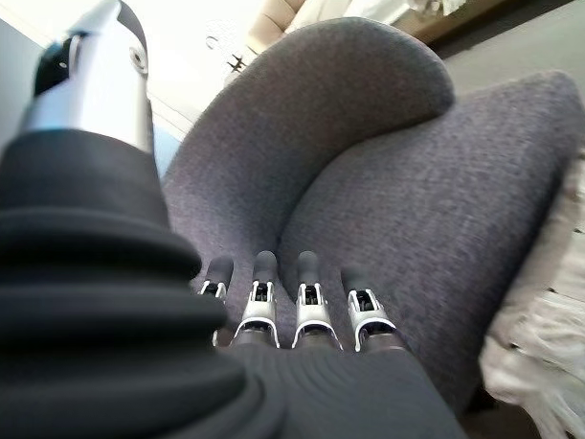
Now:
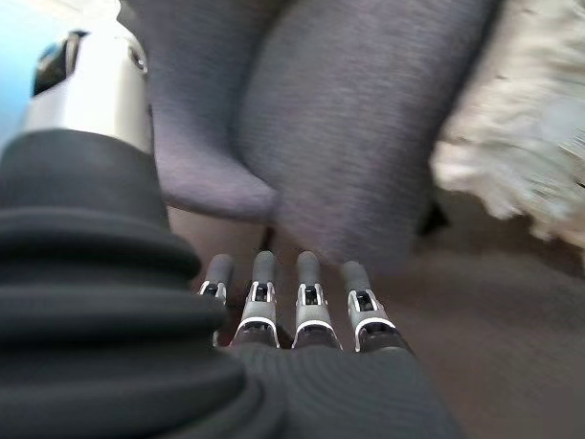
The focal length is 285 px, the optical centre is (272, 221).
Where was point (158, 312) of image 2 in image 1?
on the gripper
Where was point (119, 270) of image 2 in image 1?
on the gripper
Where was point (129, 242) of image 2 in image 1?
on the gripper
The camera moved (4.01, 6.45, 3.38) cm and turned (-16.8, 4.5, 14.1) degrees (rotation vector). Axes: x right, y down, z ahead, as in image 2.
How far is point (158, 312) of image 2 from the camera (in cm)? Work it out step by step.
Same point in image 1: it moves with the camera, so can't triangulate
Estimated depth ≈ 5.3 cm
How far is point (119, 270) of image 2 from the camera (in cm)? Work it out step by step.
Same point in image 1: it moves with the camera, so can't triangulate
Estimated depth ≈ 5.4 cm
